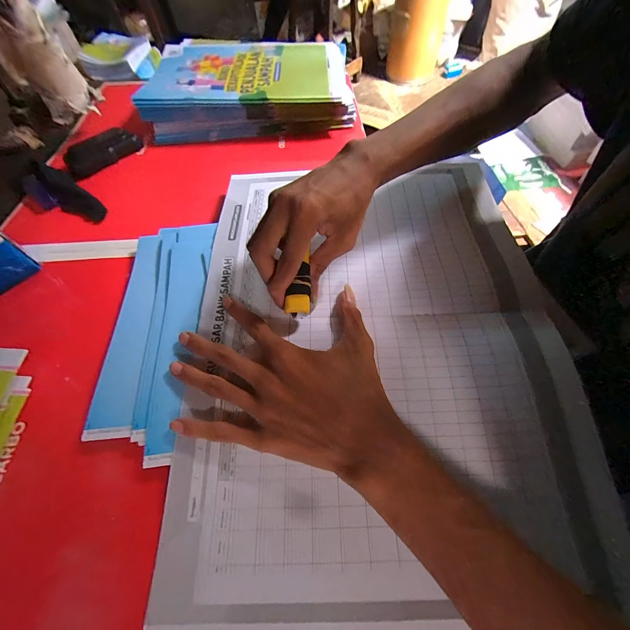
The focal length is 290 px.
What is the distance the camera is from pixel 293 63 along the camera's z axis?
0.524m

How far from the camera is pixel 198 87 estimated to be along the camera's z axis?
0.477m

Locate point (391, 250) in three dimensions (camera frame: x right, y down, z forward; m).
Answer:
(0.083, -0.070, 0.316)

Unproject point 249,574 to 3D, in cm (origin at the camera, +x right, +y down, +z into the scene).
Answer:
(-4.4, 17.2, 19.3)

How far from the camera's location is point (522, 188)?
1.363 m

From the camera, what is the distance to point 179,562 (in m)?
0.196

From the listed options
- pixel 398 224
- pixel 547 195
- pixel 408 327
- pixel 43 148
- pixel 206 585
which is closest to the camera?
pixel 206 585

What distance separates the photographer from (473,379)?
0.241 metres

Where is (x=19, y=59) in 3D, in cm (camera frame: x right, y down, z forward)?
(-38.8, -33.6, 38.2)

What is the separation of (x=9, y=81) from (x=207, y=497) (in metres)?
0.585

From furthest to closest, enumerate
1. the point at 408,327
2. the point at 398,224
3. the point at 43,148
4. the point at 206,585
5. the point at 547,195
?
the point at 547,195 → the point at 43,148 → the point at 398,224 → the point at 408,327 → the point at 206,585

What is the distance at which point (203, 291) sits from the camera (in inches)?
11.69

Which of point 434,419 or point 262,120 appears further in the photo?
point 262,120

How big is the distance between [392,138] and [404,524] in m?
0.306

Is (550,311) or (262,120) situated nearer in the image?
(550,311)

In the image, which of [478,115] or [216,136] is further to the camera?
[216,136]

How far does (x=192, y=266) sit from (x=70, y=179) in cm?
28.8

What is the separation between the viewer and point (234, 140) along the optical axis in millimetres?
470

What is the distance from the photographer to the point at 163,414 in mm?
235

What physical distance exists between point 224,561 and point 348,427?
0.123 meters

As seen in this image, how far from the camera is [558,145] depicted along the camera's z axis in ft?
4.562

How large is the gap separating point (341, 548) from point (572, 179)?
6.227ft

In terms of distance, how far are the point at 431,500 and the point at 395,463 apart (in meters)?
0.028
